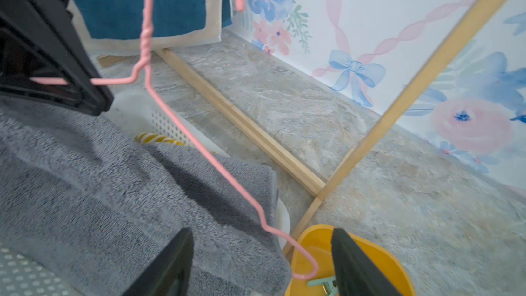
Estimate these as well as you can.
Q1. How far does the hand have to reach forward to get level with the grey towel @ (61, 147)?
A1. 10.5 centimeters

Q2. How much left-right adjustment before the fingers are lined up with the grey towel @ (61, 147)?
A2. left by 19.5 centimeters

